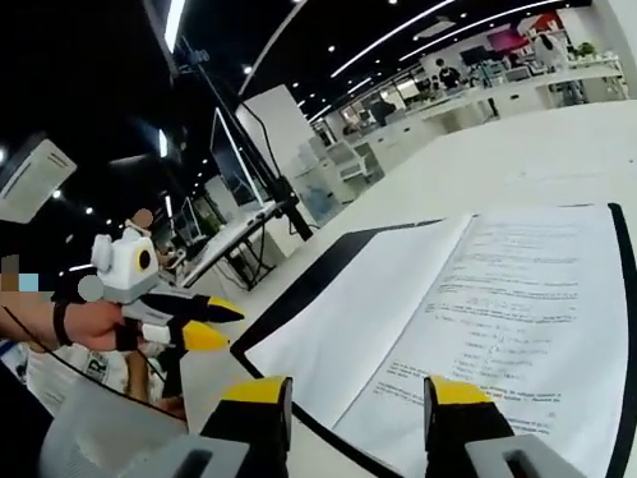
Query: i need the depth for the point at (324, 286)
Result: Maybe 0.400 m.
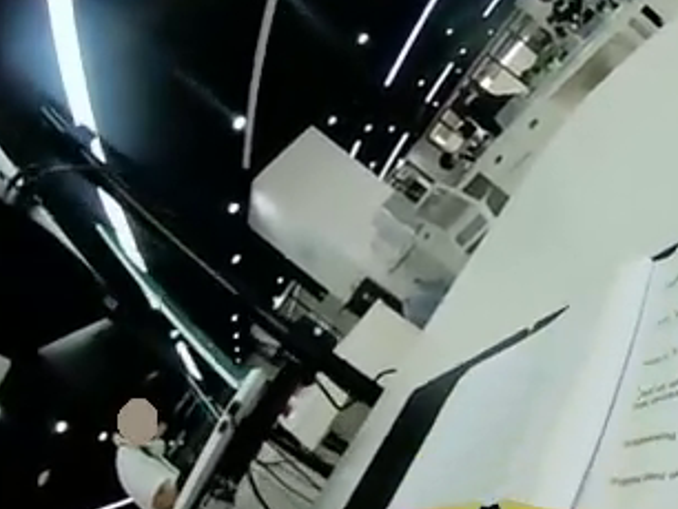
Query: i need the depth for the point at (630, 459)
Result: Maybe 0.096 m.
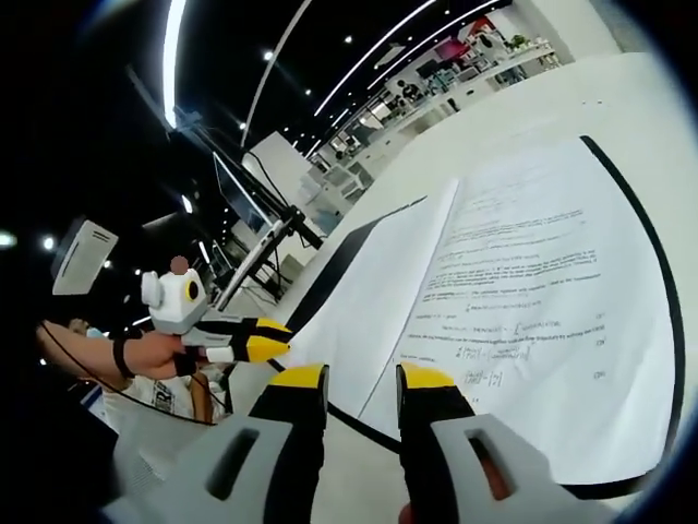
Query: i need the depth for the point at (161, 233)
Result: Maybe 1.165 m.
